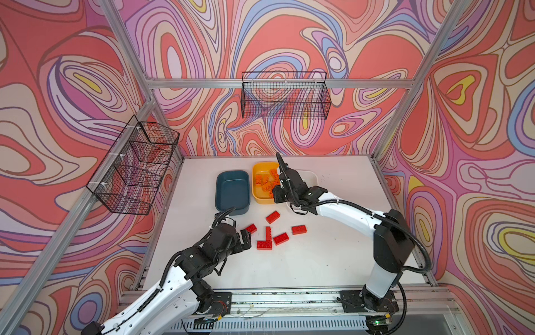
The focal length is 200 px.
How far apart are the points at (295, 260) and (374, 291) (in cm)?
31.2
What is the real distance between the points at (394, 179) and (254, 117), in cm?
83.0
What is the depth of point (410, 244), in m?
0.49
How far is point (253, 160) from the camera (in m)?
1.27
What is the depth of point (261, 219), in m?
0.97
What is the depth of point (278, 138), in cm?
119.6
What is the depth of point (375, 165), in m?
1.26
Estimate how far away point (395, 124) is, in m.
1.10
